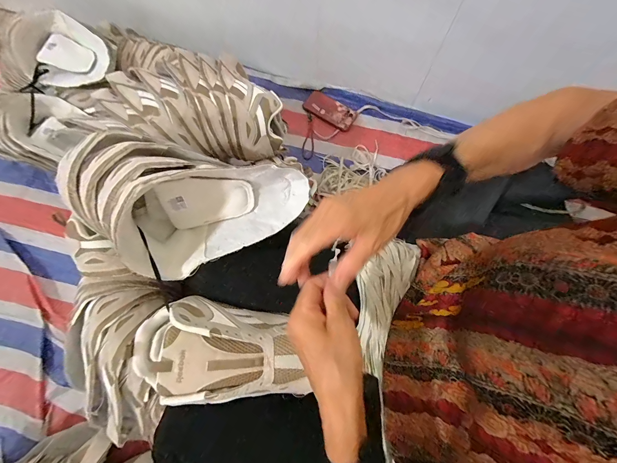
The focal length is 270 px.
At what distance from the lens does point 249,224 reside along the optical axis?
1.357 feet

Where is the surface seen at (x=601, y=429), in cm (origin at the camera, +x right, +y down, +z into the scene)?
(16.7, 11.3, 15.5)

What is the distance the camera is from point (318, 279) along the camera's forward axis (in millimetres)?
264

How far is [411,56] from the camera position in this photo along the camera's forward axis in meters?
0.684

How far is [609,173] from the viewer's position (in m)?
0.195

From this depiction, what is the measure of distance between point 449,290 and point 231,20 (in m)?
0.852

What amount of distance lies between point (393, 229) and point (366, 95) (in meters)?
0.710

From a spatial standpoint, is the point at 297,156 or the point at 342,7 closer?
the point at 342,7

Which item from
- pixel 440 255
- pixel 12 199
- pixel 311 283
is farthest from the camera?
pixel 12 199

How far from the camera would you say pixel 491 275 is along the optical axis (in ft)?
0.795

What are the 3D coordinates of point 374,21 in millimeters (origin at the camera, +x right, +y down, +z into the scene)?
(155, -490, 636)

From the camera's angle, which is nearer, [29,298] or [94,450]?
[94,450]

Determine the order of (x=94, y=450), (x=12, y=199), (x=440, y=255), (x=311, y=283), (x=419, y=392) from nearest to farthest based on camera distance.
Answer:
(x=311, y=283) < (x=419, y=392) < (x=440, y=255) < (x=94, y=450) < (x=12, y=199)

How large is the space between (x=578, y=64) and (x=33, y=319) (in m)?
1.393

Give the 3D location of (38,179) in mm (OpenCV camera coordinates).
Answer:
(-804, -156, 811)

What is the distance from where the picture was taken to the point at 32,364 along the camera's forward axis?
0.665m

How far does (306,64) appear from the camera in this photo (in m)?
0.791

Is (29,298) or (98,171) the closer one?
(98,171)

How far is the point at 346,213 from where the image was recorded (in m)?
0.225

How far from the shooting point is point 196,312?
35.4cm

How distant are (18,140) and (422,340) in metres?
0.912

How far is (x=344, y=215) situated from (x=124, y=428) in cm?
58.2

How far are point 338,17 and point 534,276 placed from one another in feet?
2.329
